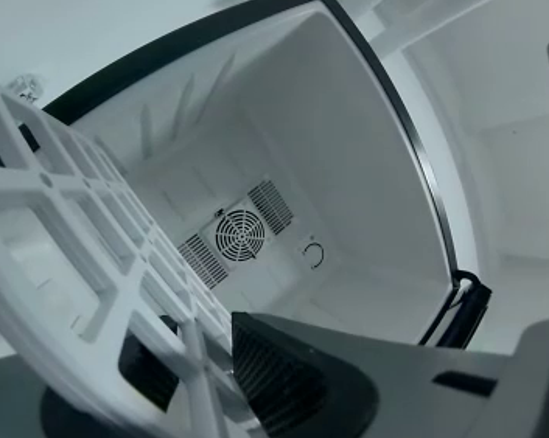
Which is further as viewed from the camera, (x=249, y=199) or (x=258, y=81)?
(x=249, y=199)

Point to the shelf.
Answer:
(34, 204)

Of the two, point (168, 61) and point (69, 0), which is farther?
point (69, 0)

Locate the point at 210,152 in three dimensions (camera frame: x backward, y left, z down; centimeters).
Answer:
(-33.6, 9.3, -10.0)

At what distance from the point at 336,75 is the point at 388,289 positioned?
30.0cm

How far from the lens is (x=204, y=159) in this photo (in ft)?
1.093

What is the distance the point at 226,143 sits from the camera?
346 millimetres

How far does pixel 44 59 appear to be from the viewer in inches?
11.91

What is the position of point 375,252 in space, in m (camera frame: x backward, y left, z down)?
(-0.380, -0.160, 0.053)

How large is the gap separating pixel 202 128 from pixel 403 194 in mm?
280

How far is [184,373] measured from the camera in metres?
0.073

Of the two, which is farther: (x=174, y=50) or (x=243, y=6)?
(x=243, y=6)

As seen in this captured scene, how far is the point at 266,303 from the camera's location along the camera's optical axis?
40.6 centimetres

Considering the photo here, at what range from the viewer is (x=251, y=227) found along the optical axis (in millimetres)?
378

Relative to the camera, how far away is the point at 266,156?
38.0 cm

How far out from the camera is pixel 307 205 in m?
0.424

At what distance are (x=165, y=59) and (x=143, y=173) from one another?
21.8cm

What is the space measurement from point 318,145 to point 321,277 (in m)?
0.247
